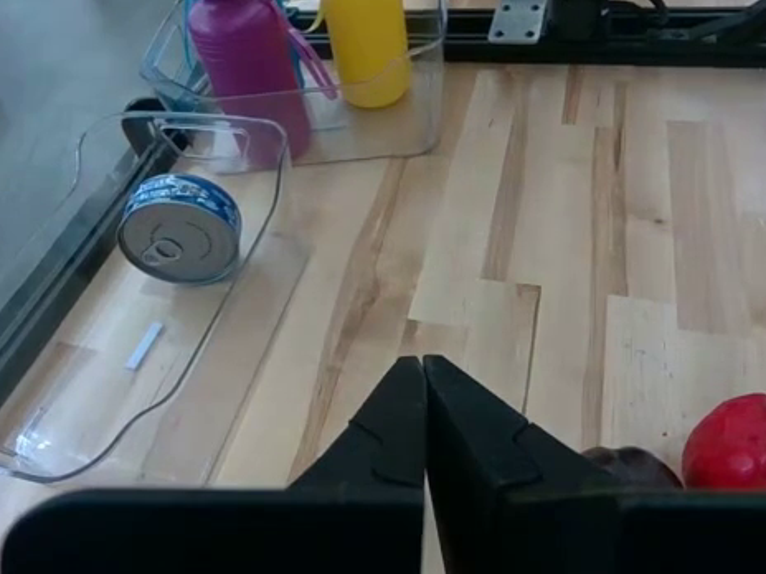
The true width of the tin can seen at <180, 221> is 0.08 meters.
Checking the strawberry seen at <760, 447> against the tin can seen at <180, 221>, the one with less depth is the strawberry.
